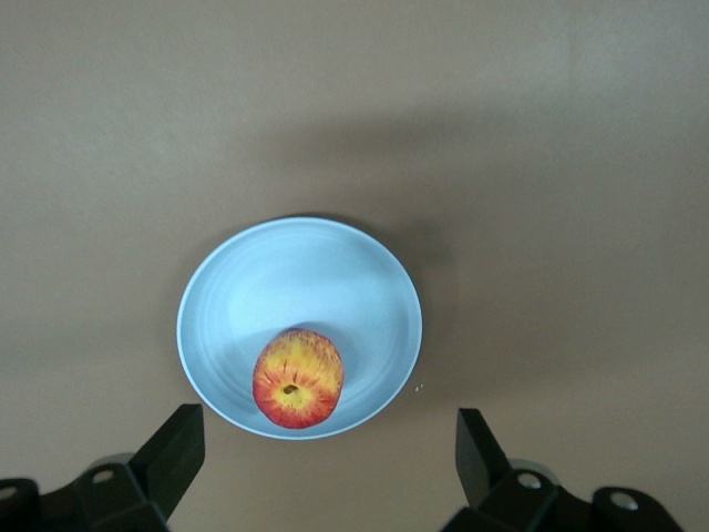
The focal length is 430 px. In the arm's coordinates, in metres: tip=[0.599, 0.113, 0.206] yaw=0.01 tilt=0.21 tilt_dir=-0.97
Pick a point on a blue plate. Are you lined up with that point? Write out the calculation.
Blue plate: pixel (314, 274)
Spot straight below the gripper: (316, 282)
Gap right in the image ≈ -0.002 m
Gap up in the image ≈ 0.008 m
Image right, in the arm's axes = (cos(yaw), sin(yaw)) = (cos(0.01), sin(0.01)) = (1.000, 0.010)
Image up, in the arm's axes = (-sin(yaw), cos(yaw)) = (-0.010, 1.000)
Move = gap right × image right + gap up × image up = -0.002 × (1.000, 0.010) + 0.008 × (-0.010, 1.000) = (-0.002, 0.008) m
New position = tip + move = (0.599, 0.113) + (-0.002, 0.008) = (0.597, 0.121) m
Distance to move = √((-0.002)² + 0.008²) = 0.008 m
Lined up (within 0.02 m)? 0.008 < 0.02, so yes
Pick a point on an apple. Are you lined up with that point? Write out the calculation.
Apple: pixel (299, 376)
Spot straight below the gripper: (316, 282)
Gap right in the image ≈ -0.017 m
Gap up in the image ≈ -0.055 m
Image right, in the arm's axes = (cos(yaw), sin(yaw)) = (cos(0.01), sin(0.01)) = (1.000, 0.010)
Image up, in the arm's axes = (-sin(yaw), cos(yaw)) = (-0.010, 1.000)
Move = gap right × image right + gap up × image up = -0.017 × (1.000, 0.010) + (-0.055) × (-0.010, 1.000) = (-0.016, -0.055) m
New position = tip + move = (0.599, 0.113) + (-0.016, -0.055) = (0.583, 0.058) m
Distance to move = √((-0.016)² + (-0.055)²) = 0.057 m
Lined up (within 0.02 m)? 0.057 ≥ 0.02, so no
